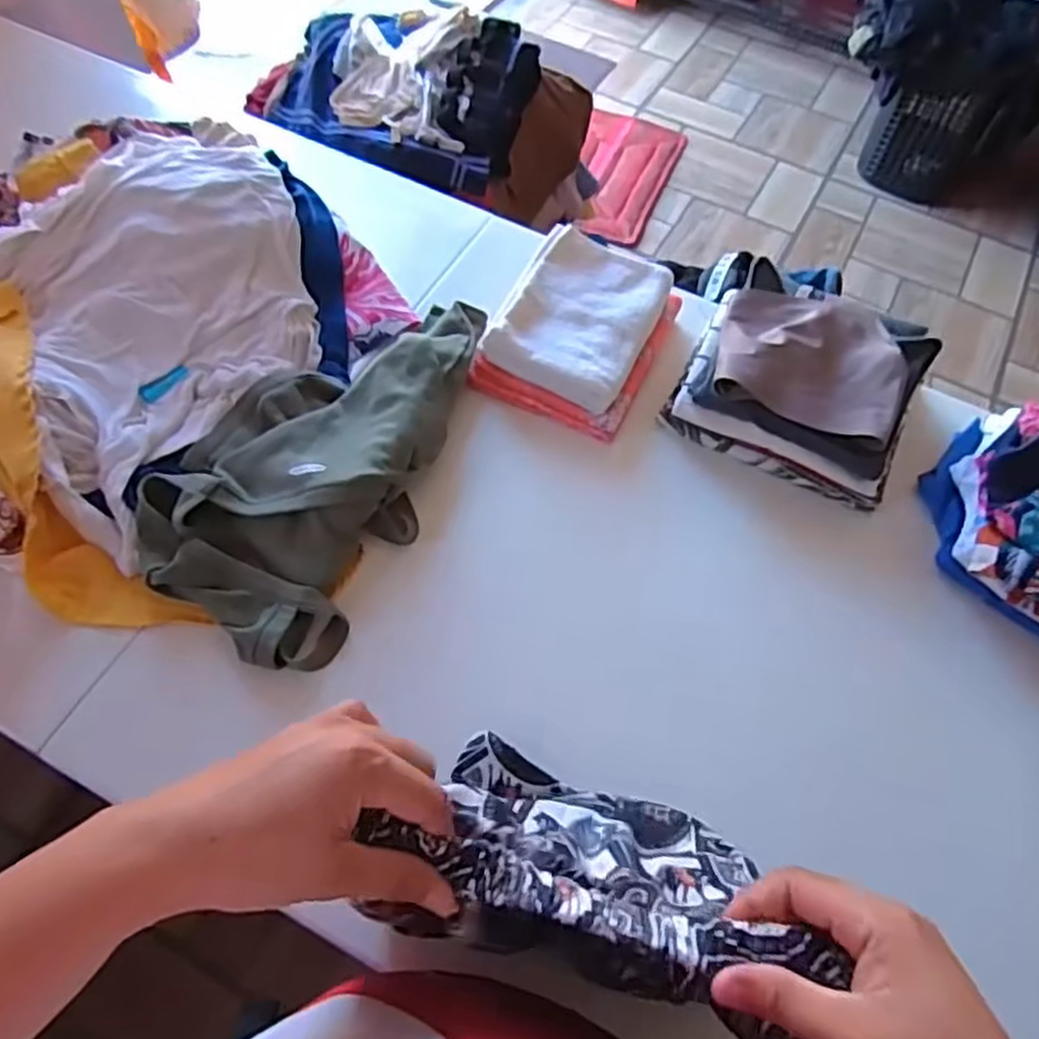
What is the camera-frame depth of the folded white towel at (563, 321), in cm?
78.4
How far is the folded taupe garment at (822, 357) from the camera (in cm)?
72.5
